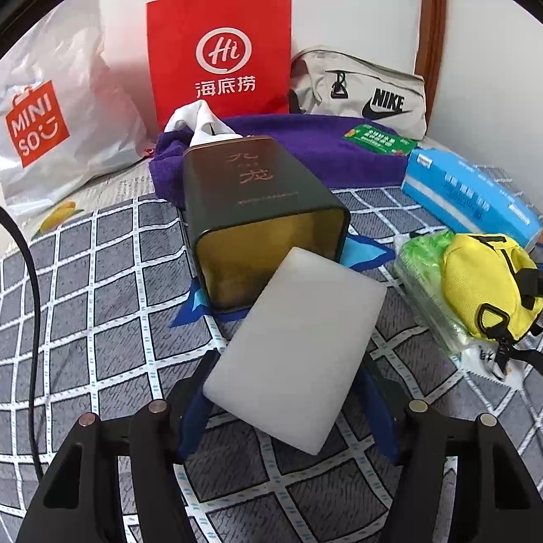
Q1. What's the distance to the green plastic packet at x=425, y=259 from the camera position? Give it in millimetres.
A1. The camera is 137 millimetres from the green plastic packet at x=425, y=259.

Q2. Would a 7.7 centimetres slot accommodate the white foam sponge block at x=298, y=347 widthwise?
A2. Yes

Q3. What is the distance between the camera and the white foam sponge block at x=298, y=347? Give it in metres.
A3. That's 0.096 metres.

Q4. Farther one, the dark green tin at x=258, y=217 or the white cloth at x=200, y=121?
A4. the white cloth

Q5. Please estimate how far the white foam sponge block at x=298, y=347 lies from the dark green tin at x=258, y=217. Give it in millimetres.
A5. Somewhere around 57 millimetres.

